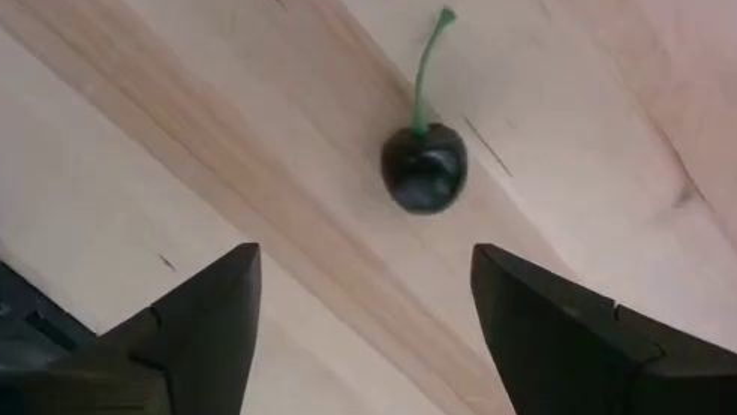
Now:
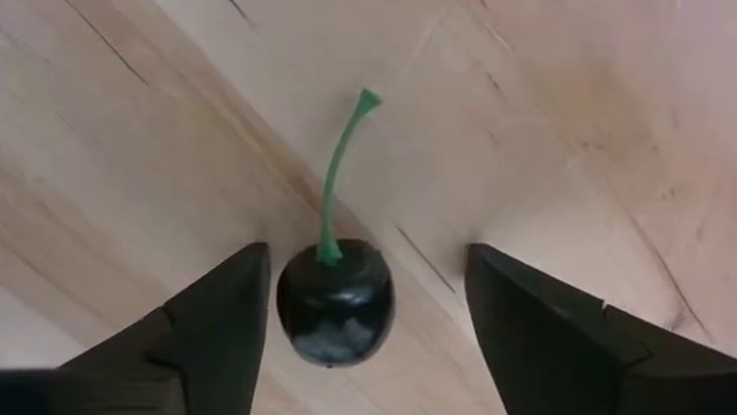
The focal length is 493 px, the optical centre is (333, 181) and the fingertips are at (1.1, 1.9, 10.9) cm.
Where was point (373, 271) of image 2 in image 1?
[454, 143]
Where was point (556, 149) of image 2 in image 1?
[589, 53]
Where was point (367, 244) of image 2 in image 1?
[446, 126]
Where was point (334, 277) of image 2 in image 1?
[426, 142]
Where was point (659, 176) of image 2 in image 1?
[666, 76]
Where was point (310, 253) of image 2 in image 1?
[404, 131]
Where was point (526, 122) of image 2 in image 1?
[566, 32]
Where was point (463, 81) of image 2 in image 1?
[519, 2]
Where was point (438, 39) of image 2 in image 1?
out of view
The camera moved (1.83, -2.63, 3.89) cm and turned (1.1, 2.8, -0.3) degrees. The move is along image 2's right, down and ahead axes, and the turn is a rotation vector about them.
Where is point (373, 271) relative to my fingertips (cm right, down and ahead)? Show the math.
Match in image 1: (454, 143)
Lens distortion: small
Without the rotation = (454, 143) rotated by (-1.1, -2.8, 0.3) degrees = (429, 153)
Disparity in y = 153 - 271 = -118 px
Pixels from centre = 153 - 181 = -28 px
Depth = (focal length * move down - pixels from centre * move ahead) / disparity = (493 * (-2.63) - (-28) * 3.89) / (-118) = (-1296.59 - (-108.92)) / (-118) = -1187.67 / (-118) = 10.1 cm
Right of the camera = (x - centre x) * depth / focal length = (373 - 333) * 10.1 / 493 = 0.8 cm
Down from the camera = (y - centre y) * depth / focal length = (271 - 181) * 10.1 / 493 = 1.8 cm
Offset = (right, down, depth) - fingertips = (0.8, 1.8, 10.1) - (1.1, 1.9, 10.9) = (-0.3, -0.1, -0.8) cm
Between the fingers? yes
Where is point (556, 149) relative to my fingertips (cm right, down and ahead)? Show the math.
Match in image 1: (589, 53)
Lens distortion: small
Without the rotation = (589, 53) rotated by (-1.1, -2.8, 0.3) degrees = (559, 67)
Disparity in y = 67 - 149 = -82 px
Pixels from centre = 67 - 181 = -114 px
Depth = (focal length * move down - pixels from centre * move ahead) / disparity = (493 * (-2.63) - (-114) * 3.89) / (-82) = (-1296.59 - (-443.46)) / (-82) = -853.13 / (-82) = 10.4 cm
Right of the camera = (x - centre x) * depth / focal length = (556 - 333) * 10.4 / 493 = 4.7 cm
Down from the camera = (y - centre y) * depth / focal length = (149 - 181) * 10.4 / 493 = -0.7 cm
Offset = (right, down, depth) - fingertips = (4.7, -0.7, 10.4) - (1.1, 1.9, 10.9) = (3.6, -2.6, -0.5) cm
Between the fingers? no
